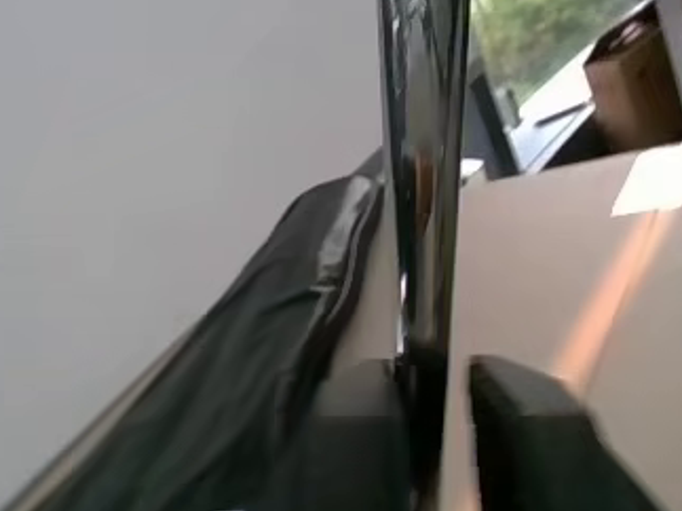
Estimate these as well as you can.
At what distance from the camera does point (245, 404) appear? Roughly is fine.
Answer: 49 cm
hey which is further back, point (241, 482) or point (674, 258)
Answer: point (674, 258)
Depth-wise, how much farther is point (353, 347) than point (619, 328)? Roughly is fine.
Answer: 11 cm
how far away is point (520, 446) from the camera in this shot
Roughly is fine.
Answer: 7 cm
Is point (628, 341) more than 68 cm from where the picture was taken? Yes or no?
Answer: no
